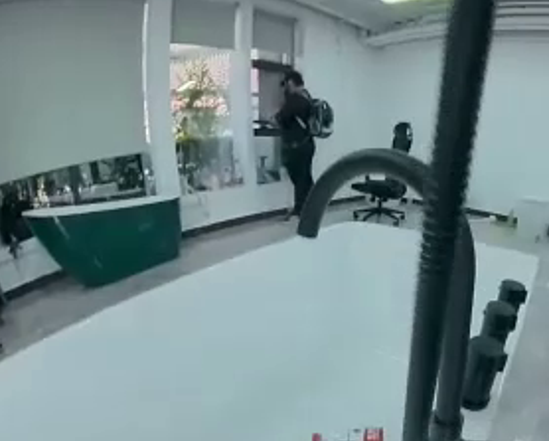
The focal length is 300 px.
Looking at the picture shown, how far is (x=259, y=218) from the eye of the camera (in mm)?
3908

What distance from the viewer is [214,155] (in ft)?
11.790

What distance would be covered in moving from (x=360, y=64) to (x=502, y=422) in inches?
187.41

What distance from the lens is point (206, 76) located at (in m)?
3.406

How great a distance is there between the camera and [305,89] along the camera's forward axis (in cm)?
343.3

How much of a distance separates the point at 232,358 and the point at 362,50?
475.2cm

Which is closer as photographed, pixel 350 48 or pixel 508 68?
pixel 508 68

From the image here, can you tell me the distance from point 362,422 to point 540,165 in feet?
12.421

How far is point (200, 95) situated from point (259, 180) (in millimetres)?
1172

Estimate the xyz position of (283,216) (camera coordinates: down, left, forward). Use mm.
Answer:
(-53, -109, 3957)

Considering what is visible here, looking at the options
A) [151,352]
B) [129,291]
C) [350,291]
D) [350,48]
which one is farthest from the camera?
[350,48]

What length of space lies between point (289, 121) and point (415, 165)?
3.439m

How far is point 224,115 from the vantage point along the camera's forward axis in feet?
11.777

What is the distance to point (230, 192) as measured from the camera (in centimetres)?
365.8

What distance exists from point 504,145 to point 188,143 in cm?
368.5

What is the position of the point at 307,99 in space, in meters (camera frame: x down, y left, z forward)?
(-1.335, -0.300, 3.376)

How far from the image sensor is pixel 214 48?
3373 millimetres

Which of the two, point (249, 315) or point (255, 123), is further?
point (255, 123)

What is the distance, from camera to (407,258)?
931mm

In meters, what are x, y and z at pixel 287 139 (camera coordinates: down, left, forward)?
(-0.916, -0.120, 3.536)

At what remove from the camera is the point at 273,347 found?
82.3cm

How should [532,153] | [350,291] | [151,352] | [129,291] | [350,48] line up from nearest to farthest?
[151,352] < [350,291] < [129,291] < [532,153] < [350,48]
